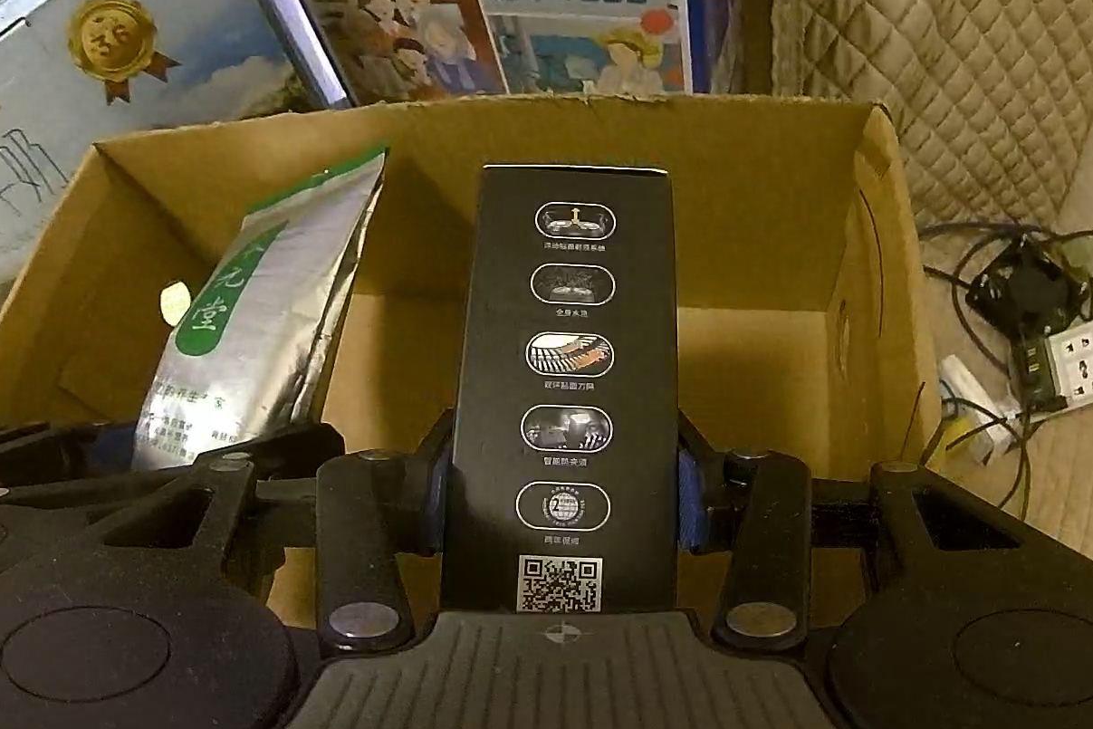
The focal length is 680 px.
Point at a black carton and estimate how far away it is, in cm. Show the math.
Pixel: (560, 488)
Edges: (460, 387), (676, 392)
Size in the image = √((676 - 460)² + (392 - 387)²) = 216 px
Physical size ≈ 3.8 cm
Distance from the camera = focal length × physical size / size in the image = 680 × 3.8 / 216 = 12.0 cm
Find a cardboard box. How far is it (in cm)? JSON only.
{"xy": [167, 18], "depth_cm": 25.3}
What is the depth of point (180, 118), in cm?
29.2
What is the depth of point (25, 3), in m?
0.224
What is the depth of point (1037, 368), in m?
0.472
